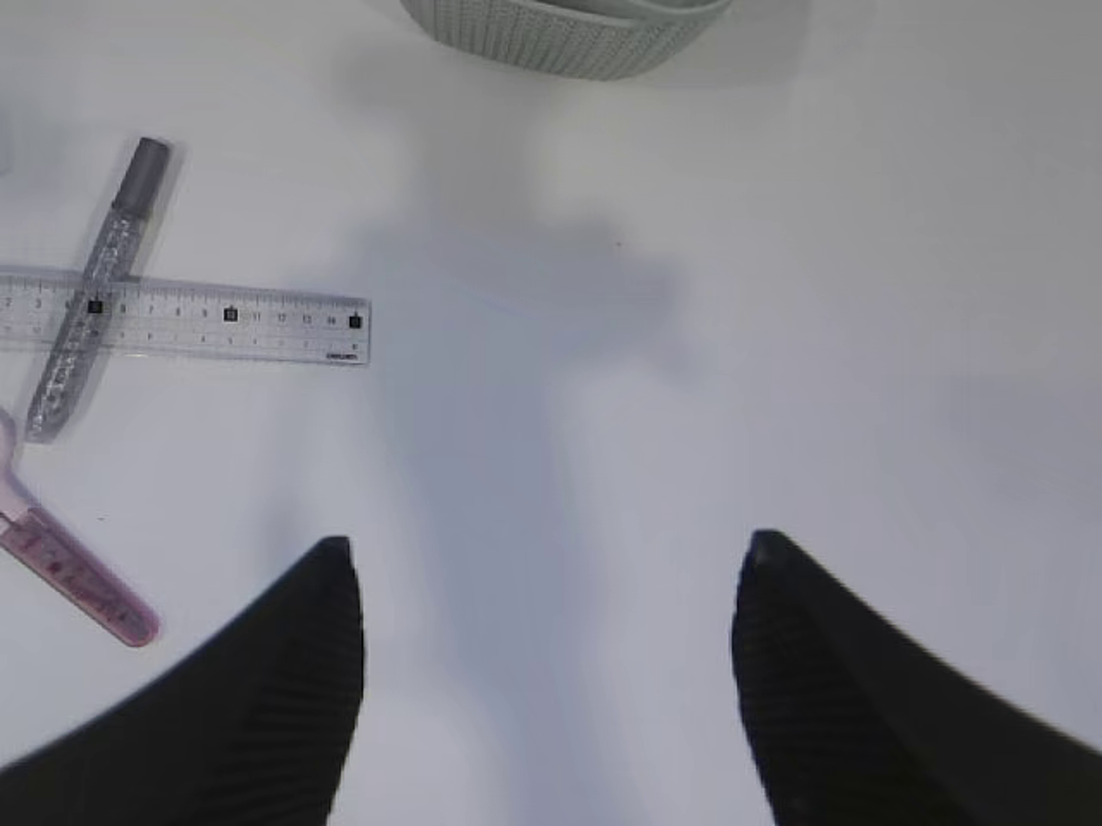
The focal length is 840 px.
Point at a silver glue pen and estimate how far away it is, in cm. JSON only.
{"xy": [112, 257], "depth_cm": 34.5}
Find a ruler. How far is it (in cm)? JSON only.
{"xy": [155, 317], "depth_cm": 34.7}
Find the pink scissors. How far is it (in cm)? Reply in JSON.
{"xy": [31, 534], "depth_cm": 33.5}
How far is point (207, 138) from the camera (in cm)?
36.6
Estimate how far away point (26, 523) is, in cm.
33.5
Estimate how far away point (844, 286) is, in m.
0.413
